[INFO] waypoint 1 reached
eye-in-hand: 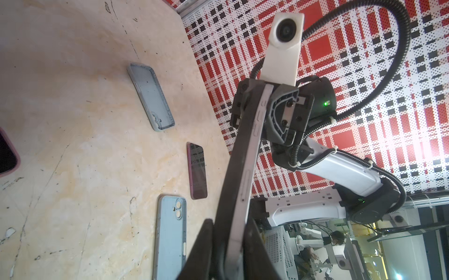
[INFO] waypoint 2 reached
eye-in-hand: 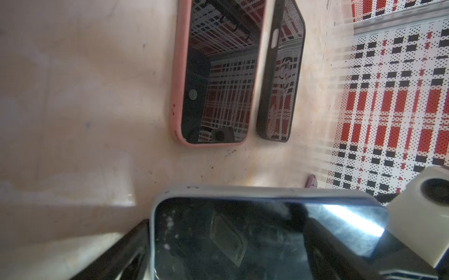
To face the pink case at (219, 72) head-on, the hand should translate 0.5 centimetres left and 7.7 centimetres up.
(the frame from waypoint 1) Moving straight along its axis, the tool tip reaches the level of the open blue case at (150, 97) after 31.5 centimetres.
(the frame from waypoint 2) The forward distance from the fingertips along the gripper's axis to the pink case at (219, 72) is 5.4 centimetres.
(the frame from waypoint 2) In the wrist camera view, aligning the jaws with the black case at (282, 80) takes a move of 6.3 centimetres right and 6.3 centimetres up.
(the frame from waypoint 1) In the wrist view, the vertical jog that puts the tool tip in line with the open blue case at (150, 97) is 0.3 centimetres up.
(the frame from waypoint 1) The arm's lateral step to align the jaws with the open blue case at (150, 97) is 17.6 centimetres left.
